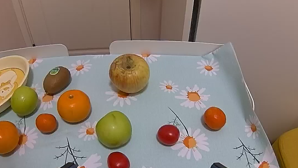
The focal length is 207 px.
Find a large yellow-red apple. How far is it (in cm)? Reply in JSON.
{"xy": [129, 73], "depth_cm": 34.2}
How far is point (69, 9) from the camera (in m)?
1.17
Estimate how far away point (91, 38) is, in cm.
135.4
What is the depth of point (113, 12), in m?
1.21
